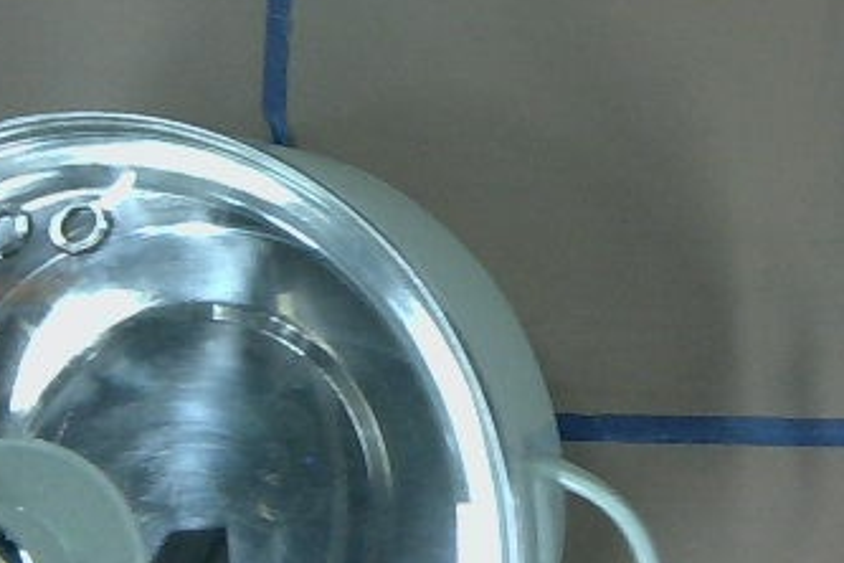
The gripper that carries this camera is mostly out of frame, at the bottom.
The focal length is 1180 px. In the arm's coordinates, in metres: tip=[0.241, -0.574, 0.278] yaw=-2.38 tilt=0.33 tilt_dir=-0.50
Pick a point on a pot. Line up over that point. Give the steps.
Pot: pixel (79, 343)
Spot straight below the gripper: (611, 428)
Offset right in the image ≈ -0.182 m
Offset up in the image ≈ 0.034 m
Image right, in the arm's axes = (cos(yaw), sin(yaw)) = (cos(-2.38), sin(-2.38)) = (-0.724, -0.690)
Image up, in the arm's axes = (-sin(yaw), cos(yaw)) = (0.690, -0.724)
Move = offset right × image right + offset up × image up = -0.182 × (-0.724, -0.690) + 0.034 × (0.690, -0.724) = (0.155, 0.101) m
New position = tip + move = (0.241, -0.574) + (0.155, 0.101) = (0.396, -0.473) m
Distance to move = √(0.155² + 0.101²) = 0.185 m
Lined up before the move (within 0.02 m)? 0.185 ≥ 0.02, so no
